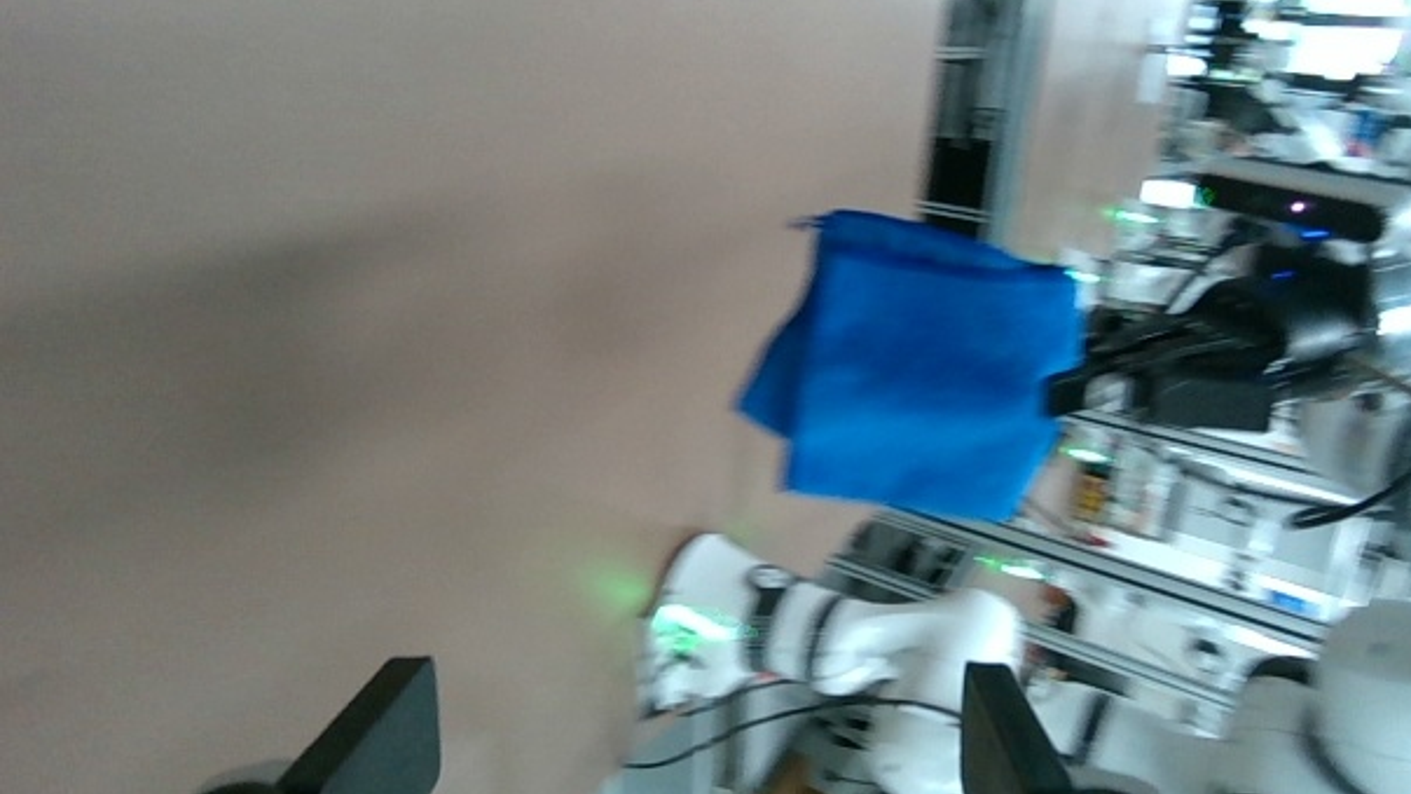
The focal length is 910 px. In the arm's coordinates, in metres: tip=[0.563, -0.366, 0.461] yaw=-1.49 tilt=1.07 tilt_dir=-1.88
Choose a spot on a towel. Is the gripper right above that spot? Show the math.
Towel: at (918, 366)
Going straight down, the gripper lands: left of the image
Error right in the image ≈ 0.310 m
Error up in the image ≈ -0.069 m
Image right, in the arm's axes = (cos(yaw), sin(yaw)) = (cos(-1.49), sin(-1.49)) = (0.081, -0.997)
Image up, in the arm's axes = (-sin(yaw), cos(yaw)) = (0.997, 0.081)
Move = error right * image right + error up * image up = 0.310 * (0.081, -0.997) + (-0.069) * (0.997, 0.081) = (-0.044, -0.315) m
New position = tip + move = (0.563, -0.366) + (-0.044, -0.315) = (0.519, -0.681) m
Length of the move = sqrt((-0.044)^2 + (-0.315)^2) = 0.318 m
Lined up (within 0.02 m)? 0.318 >= 0.02, so no
